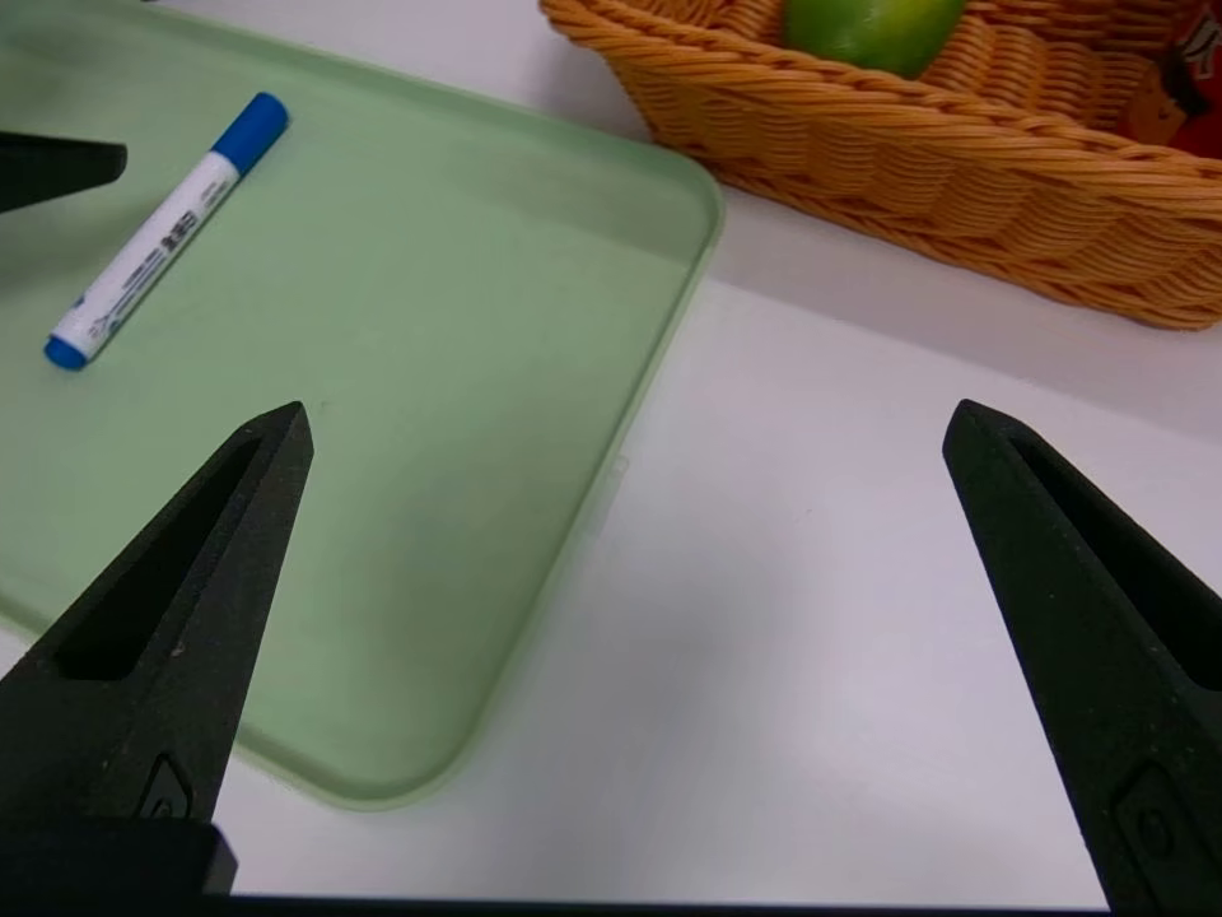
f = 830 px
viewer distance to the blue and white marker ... 31.5 cm.
